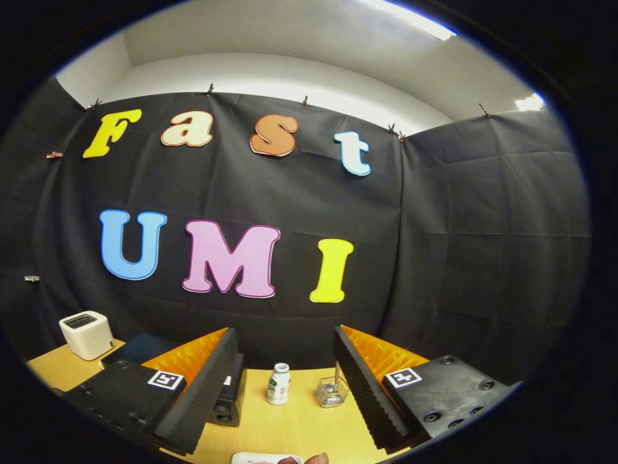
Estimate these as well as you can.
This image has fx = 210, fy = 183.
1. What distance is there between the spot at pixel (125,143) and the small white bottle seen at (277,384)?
121.9 centimeters
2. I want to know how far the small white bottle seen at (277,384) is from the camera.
39.4 centimeters
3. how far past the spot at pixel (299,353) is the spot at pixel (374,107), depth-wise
38.0 centimeters
